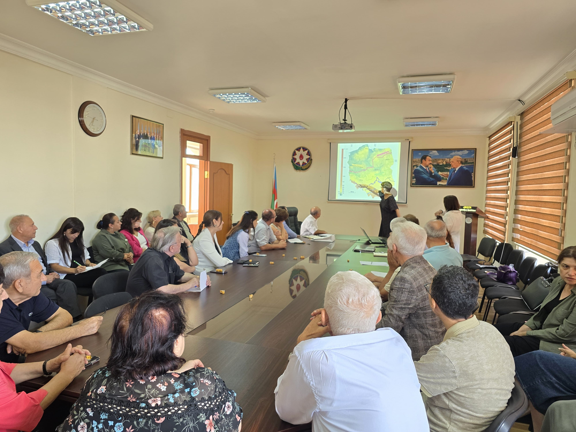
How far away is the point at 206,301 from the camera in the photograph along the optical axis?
8.50 ft

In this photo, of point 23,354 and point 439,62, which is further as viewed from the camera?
point 439,62

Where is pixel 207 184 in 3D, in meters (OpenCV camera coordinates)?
(-1.62, -0.63, 7.33)

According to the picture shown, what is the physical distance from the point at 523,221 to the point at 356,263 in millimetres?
2967

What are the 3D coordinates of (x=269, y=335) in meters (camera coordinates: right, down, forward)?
(-0.10, 0.66, 2.03)

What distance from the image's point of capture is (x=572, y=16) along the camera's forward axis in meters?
2.83

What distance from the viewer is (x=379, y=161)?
350 inches

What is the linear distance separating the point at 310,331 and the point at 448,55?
3300 millimetres

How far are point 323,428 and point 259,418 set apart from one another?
0.25 m

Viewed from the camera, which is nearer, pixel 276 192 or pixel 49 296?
pixel 49 296

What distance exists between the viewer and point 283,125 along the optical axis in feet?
26.2

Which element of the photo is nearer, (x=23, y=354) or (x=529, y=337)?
(x=23, y=354)

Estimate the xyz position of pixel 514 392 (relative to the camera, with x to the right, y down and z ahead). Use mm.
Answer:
(874, 682, 1411)

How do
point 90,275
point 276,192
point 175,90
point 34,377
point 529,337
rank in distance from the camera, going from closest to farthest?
point 34,377
point 529,337
point 90,275
point 175,90
point 276,192

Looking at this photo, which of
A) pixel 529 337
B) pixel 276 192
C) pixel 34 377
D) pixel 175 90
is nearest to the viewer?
pixel 34 377

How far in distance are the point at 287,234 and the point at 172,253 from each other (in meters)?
3.48

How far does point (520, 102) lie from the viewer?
5434mm

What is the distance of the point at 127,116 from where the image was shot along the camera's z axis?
5.32 metres

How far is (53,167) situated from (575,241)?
222 inches

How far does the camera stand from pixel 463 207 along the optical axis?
7055mm

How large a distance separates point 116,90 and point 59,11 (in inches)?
89.0

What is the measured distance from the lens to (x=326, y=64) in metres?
4.02

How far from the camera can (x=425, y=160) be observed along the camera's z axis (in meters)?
8.55
